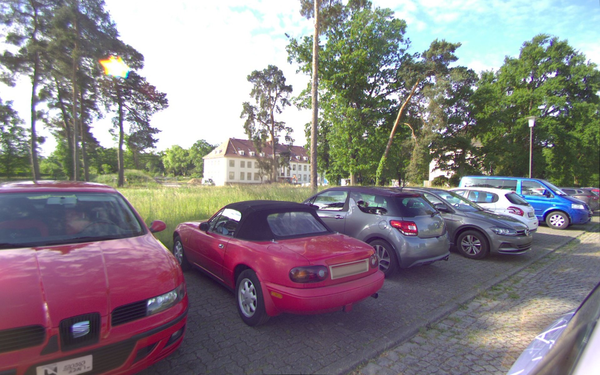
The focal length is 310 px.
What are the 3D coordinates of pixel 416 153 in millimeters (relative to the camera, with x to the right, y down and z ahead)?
(15825, -3813, 40776)

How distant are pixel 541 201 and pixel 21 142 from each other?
10207 cm

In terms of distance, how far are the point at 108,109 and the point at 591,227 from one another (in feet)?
162

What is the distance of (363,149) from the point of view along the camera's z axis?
141ft

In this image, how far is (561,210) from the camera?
11.9 metres

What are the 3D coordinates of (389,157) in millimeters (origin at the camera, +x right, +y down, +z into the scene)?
(13302, -3591, 44177)

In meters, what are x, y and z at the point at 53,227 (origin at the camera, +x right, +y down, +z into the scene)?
(-3.30, 0.58, 4.23)

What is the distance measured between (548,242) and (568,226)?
491cm

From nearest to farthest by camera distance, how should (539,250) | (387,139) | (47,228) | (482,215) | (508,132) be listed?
(47,228), (482,215), (539,250), (387,139), (508,132)

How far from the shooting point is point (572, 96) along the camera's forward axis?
176ft

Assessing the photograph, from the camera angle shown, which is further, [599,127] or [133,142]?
[599,127]

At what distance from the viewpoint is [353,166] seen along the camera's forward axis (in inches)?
1755

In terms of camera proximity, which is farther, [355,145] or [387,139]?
[355,145]

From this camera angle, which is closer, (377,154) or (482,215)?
(482,215)

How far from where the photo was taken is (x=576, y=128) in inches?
2208

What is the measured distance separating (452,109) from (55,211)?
5981cm

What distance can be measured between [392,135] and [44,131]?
4747 cm

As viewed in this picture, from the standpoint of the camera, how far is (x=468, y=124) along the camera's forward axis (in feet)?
161

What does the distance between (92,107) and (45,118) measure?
21.3 ft

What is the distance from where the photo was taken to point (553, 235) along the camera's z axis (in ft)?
32.9

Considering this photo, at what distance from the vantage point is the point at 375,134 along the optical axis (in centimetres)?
4366

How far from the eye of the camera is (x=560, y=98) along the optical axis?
48.0m

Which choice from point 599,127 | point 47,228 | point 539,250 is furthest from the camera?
point 599,127
